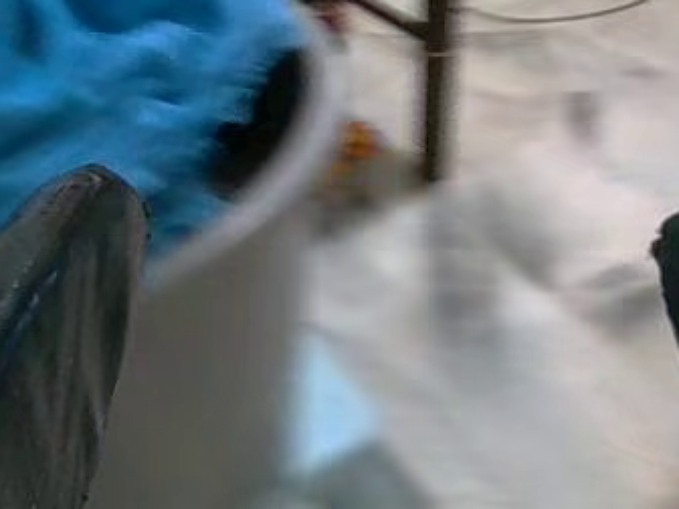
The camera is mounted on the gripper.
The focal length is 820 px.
Distance between the point at (184,223) and the point at (112,235) please
Report lengths in centimeters. Reply in plain English. Answer: Estimated: 24.4 centimeters.
Distance between the point at (63,273) and the point at (190,47) please
Report lengths in centimeters. Reply in plain English. Answer: Estimated: 29.2 centimeters.
Distance between the point at (166,95) and the point at (479,386) please
Report lengths in centimeters. Reply in plain English. Answer: Estimated: 71.3 centimeters.
What's the depth of the point at (184,223) in this frame? Report lengths in centimeters. Reply in plain English. Answer: Looks like 33.0 centimeters.
Does the point at (479,386) or the point at (166,95) sit farther from the camera? Reply in plain English. Answer: I think the point at (479,386).
camera distance: the point at (190,47) less than the point at (75,451)? (Y/N) Answer: N
